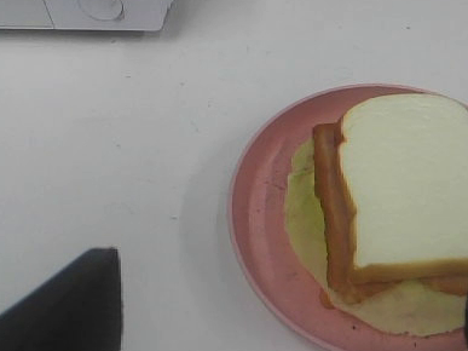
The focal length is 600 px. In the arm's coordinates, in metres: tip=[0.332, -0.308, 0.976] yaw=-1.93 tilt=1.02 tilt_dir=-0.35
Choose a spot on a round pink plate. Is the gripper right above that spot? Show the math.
Round pink plate: at (259, 217)
Going straight down, the gripper lands: below the image
Offset right in the image ≈ -0.018 m
Offset up in the image ≈ 0.150 m
Image right, in the arm's axes = (cos(yaw), sin(yaw)) = (cos(-1.93), sin(-1.93)) = (-0.352, -0.936)
Image up, in the arm's axes = (-sin(yaw), cos(yaw)) = (0.936, -0.352)
Move = offset right · image right + offset up · image up = -0.018 · (-0.352, -0.936) + 0.150 · (0.936, -0.352) = (0.147, -0.036) m
Target = tip + move = (0.332, -0.308) + (0.147, -0.036) = (0.479, -0.344) m
Length of the move = √(0.147² + (-0.036)²) = 0.151 m
Lined up (within 0.02 m)? 0.151 ≥ 0.02, so no
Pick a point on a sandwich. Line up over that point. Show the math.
Sandwich: at (421, 190)
Going straight down, the gripper lands: below the image
Offset right in the image ≈ 0.082 m
Offset up in the image ≈ 0.147 m
Image right, in the arm's axes = (cos(yaw), sin(yaw)) = (cos(-1.93), sin(-1.93)) = (-0.352, -0.936)
Image up, in the arm's axes = (-sin(yaw), cos(yaw)) = (0.936, -0.352)
Move = offset right · image right + offset up · image up = 0.082 · (-0.352, -0.936) + 0.147 · (0.936, -0.352) = (0.109, -0.128) m
Target = tip + move = (0.332, -0.308) + (0.109, -0.128) = (0.441, -0.436) m
Length of the move = √(0.109² + (-0.128)²) = 0.168 m
Lined up before the move (within 0.02 m)? 0.168 ≥ 0.02, so no
